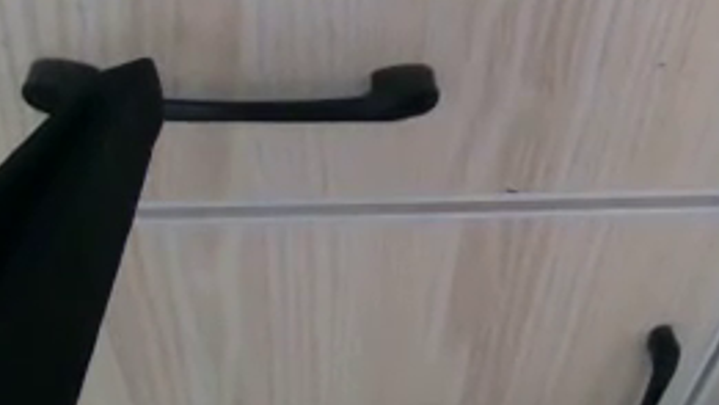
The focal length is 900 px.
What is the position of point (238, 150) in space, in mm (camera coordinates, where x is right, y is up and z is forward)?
(-46, 20, 345)

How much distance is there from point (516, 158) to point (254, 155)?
104mm

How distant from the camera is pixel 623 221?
0.386 metres

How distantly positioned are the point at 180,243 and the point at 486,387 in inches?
6.90

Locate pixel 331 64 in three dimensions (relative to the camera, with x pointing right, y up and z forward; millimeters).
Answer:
(-10, 48, 310)

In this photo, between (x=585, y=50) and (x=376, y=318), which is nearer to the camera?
(x=585, y=50)

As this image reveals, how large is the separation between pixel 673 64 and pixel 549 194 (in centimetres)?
8.3

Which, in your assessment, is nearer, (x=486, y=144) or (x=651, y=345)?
(x=486, y=144)

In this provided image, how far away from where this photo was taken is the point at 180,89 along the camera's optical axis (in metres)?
0.315

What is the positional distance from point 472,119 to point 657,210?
0.107 m

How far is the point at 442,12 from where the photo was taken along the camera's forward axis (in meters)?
0.294

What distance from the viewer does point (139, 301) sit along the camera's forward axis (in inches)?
15.38

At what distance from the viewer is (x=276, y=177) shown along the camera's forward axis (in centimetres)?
36.2

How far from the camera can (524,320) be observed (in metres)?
0.419

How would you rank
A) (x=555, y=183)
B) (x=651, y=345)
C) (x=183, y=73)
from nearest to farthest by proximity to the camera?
1. (x=183, y=73)
2. (x=555, y=183)
3. (x=651, y=345)

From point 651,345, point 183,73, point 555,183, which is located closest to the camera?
point 183,73

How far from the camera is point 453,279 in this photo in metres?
0.396

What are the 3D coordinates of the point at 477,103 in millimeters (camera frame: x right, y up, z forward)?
(44, 37, 331)

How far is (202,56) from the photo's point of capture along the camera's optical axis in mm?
304

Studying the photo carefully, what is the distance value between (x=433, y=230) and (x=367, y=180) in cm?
3.7

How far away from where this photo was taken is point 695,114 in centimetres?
34.1

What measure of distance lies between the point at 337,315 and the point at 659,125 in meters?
0.163
